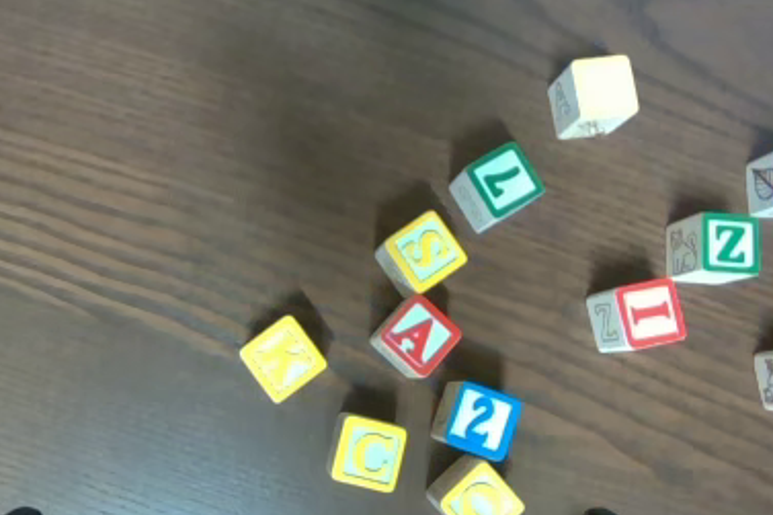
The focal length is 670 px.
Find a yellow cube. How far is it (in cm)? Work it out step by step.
Pixel: (283, 360)
Opposite edges: (264, 333), (303, 386)
Size in pixels = sqrt((303 - 264)**2 + (386 - 333)**2) = 66 px
True size ~ 3.0 cm
Depth = focal length * true size / size in pixels = 670 * 3.0 / 66 = 30.5 cm
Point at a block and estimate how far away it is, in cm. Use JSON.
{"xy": [593, 89], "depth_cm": 32.6}
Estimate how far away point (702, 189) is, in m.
0.357
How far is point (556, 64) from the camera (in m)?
0.360
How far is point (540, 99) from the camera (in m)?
0.357
